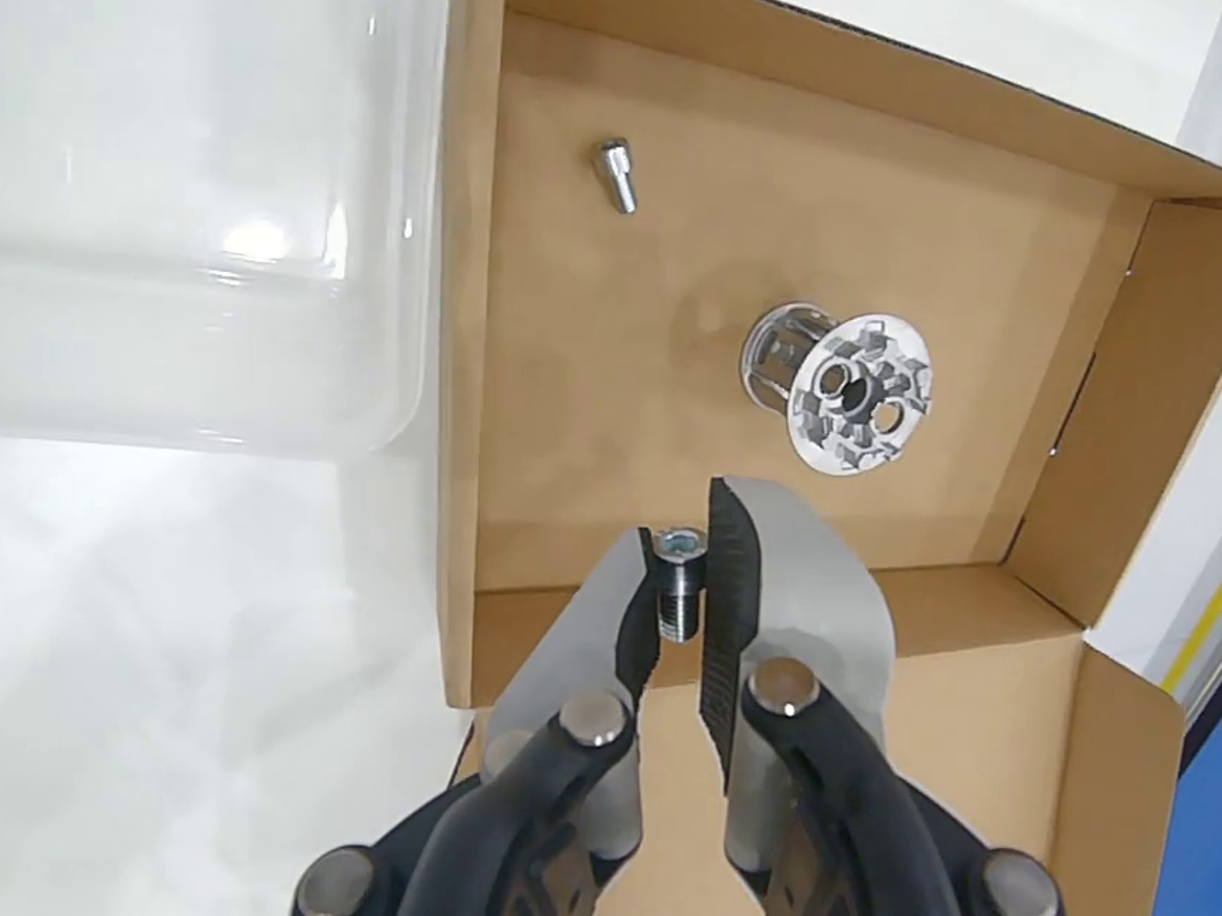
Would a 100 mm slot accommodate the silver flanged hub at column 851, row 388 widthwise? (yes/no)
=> Yes
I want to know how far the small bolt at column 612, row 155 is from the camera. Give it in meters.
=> Approximately 0.215 m
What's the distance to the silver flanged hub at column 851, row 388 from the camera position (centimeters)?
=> Approximately 24.4 cm
